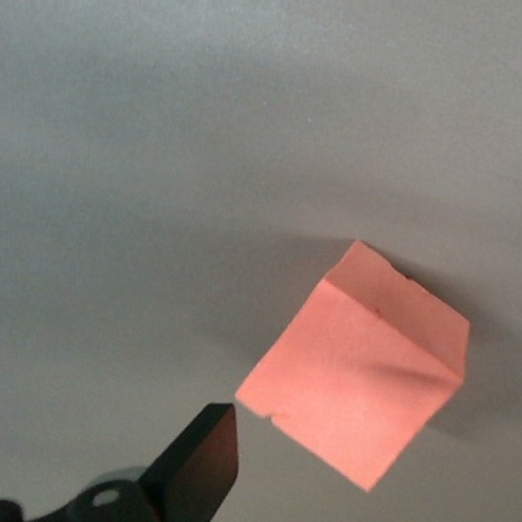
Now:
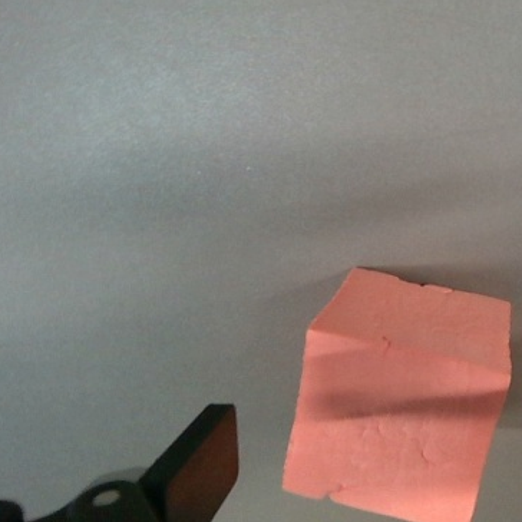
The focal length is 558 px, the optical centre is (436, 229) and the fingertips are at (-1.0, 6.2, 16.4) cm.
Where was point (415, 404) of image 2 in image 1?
[378, 371]
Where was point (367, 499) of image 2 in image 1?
[302, 432]
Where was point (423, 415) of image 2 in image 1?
[379, 382]
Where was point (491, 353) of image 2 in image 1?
[451, 356]
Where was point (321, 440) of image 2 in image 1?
[288, 370]
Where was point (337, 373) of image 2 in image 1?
[328, 322]
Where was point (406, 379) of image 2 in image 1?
[380, 349]
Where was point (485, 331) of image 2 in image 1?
[449, 337]
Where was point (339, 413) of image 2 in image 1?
[313, 354]
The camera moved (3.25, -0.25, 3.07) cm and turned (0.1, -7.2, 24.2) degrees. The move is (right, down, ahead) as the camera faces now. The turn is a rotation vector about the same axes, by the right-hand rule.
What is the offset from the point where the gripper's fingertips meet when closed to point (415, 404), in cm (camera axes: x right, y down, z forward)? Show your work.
In image 1: (378, 371)
Lens distortion: small
Without the rotation = (378, 371) rotated by (-0.1, 7.2, -24.2) degrees = (510, 369)
Parallax in x = 510 - 415 = 95 px
Pixels from centre = 510 - 436 = 74 px
Depth = (focal length * move right - pixels from centre * move ahead) / parallax = (558 * 3.25 - 74 * 3.07) / 95 = (1813.5 - 227.18) / 95 = 1586.32 / 95 = 16.7 cm
Right of the camera = (x - centre x) * depth / focal length = (415 - 436) * 16.7 / 558 = -0.6 cm
Down from the camera = (y - centre y) * depth / focal length = (404 - 229) * 16.7 / 558 = 5.2 cm
Offset = (right, down, depth) - fingertips = (-0.6, 5.2, 16.7) - (-1.0, 6.2, 16.4) = (0.4, -1.0, 0.3) cm
Is that point where the fingertips would close? yes
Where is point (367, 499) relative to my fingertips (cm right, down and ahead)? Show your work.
In image 1: (302, 432)
Lens distortion: small
Without the rotation = (302, 432) rotated by (-0.1, 7.2, -24.2) degrees = (466, 453)
Parallax in x = 466 - 367 = 99 px
Pixels from centre = 466 - 436 = 30 px
Depth = (focal length * move right - pixels from centre * move ahead) / parallax = (558 * 3.25 - 30 * 3.07) / 99 = (1813.5 - 92.1) / 99 = 1721.4 / 99 = 17.4 cm
Right of the camera = (x - centre x) * depth / focal length = (367 - 436) * 17.4 / 558 = -2.2 cm
Down from the camera = (y - centre y) * depth / focal length = (499 - 229) * 17.4 / 558 = 8.4 cm
Offset = (right, down, depth) - fingertips = (-2.2, 8.4, 17.4) - (-1.0, 6.2, 16.4) = (-1.2, 2.2, 1.0) cm
Is that point where the fingertips would close? no
